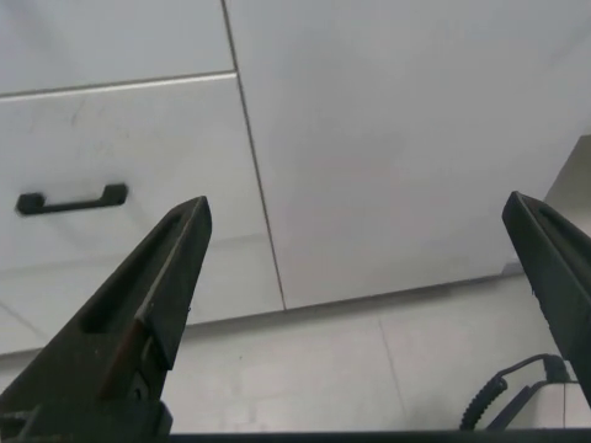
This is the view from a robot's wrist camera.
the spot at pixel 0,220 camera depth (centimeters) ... 44
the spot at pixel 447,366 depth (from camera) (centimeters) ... 71
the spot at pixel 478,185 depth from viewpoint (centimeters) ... 51
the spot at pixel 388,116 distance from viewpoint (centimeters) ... 41
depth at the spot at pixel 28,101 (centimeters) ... 35
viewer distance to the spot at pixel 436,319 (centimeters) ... 76
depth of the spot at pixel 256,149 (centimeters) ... 42
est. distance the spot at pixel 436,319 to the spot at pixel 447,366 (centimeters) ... 9
